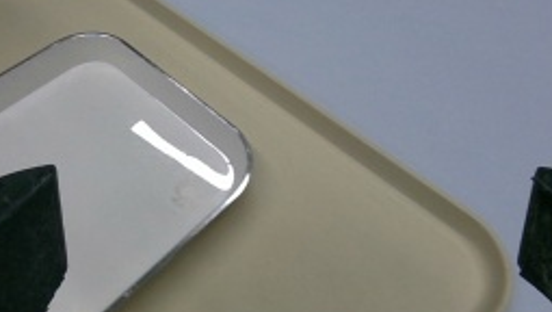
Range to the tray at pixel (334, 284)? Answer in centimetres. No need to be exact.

22

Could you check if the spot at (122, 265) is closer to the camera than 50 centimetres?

Yes

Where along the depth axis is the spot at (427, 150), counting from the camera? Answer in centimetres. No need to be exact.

27

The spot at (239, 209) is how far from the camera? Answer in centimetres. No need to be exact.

24

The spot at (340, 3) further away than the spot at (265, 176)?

Yes

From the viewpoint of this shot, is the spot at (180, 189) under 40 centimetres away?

Yes

